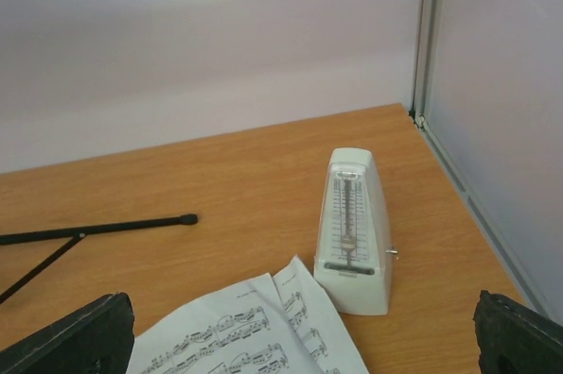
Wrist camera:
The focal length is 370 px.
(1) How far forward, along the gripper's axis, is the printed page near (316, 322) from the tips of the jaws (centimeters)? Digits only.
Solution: 24
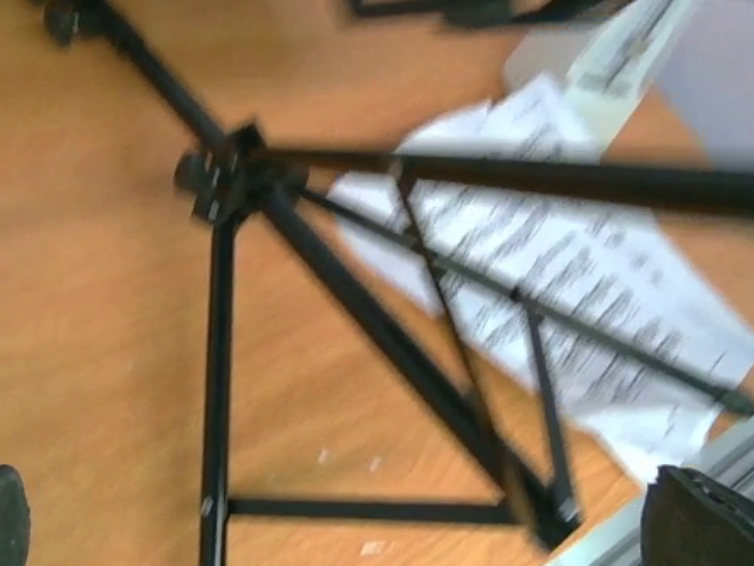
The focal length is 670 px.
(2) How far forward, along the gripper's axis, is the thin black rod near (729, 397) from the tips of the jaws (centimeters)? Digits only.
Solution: 26
